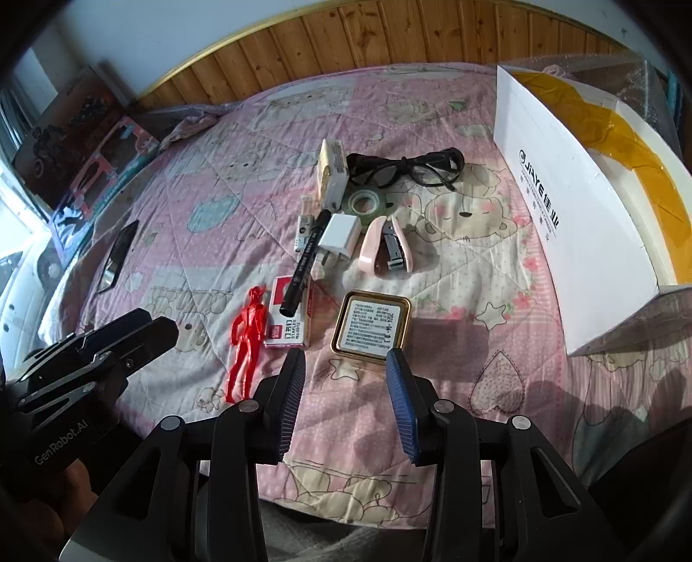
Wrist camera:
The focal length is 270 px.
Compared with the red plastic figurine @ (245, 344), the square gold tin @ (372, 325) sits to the right in the photo.
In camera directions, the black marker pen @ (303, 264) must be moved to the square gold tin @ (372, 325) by 5 centimeters to the right, 5 centimeters down and 7 centimeters back.
